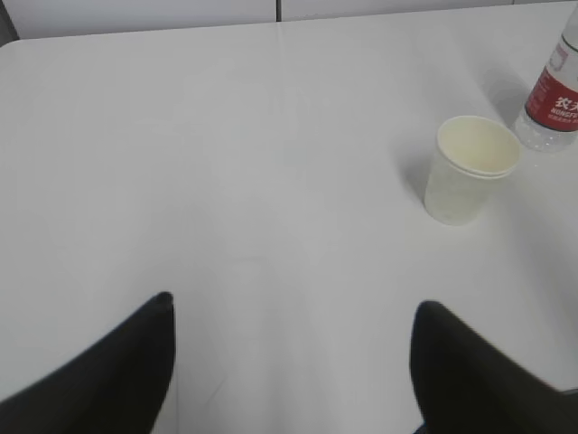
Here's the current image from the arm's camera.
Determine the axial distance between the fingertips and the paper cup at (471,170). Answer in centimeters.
25.2 centimeters
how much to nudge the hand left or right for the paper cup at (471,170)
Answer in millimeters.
right 146 millimeters
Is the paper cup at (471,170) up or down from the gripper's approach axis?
down
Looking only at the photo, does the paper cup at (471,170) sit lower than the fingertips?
no
